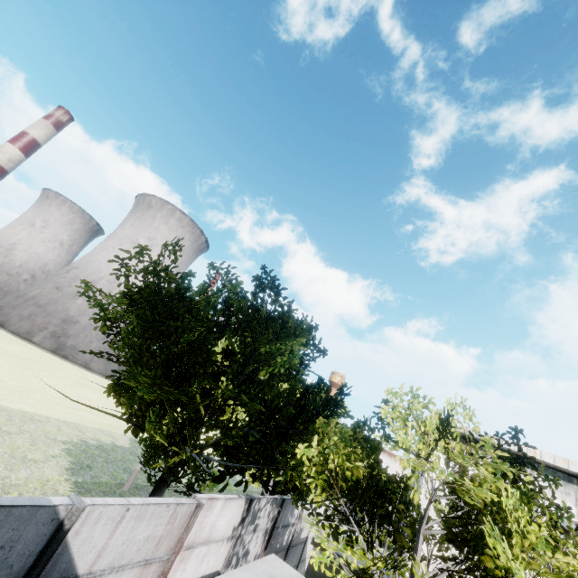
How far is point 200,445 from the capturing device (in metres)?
8.97

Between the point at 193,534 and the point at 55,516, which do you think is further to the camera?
the point at 193,534

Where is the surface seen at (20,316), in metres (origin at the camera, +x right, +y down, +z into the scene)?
(-52.21, 5.35, 56.16)

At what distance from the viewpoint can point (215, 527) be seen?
6.89 meters

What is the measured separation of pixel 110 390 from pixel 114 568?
5.36 meters

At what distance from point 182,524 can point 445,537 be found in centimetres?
693

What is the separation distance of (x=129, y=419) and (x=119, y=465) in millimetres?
12565

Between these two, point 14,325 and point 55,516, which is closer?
point 55,516

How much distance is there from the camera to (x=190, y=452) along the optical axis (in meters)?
7.33

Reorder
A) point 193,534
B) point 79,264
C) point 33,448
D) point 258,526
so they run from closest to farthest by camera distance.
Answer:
point 193,534 → point 258,526 → point 33,448 → point 79,264

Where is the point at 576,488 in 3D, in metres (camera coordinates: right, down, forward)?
(14.14, 9.79, 14.20)

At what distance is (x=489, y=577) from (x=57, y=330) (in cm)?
7068

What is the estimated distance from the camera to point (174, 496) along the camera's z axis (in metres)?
17.3

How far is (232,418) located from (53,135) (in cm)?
6954

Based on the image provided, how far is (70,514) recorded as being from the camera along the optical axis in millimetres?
3611

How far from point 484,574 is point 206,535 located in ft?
23.1

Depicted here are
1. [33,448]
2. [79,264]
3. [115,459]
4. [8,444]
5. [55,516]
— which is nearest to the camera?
[55,516]

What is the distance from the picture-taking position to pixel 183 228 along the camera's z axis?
7988 cm

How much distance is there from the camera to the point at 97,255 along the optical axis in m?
70.4

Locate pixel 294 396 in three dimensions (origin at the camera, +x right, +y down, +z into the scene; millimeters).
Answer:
(173, 3153, 8516)

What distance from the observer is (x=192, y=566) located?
21.0ft

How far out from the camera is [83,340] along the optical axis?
58750 mm

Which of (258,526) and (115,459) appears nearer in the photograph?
(258,526)
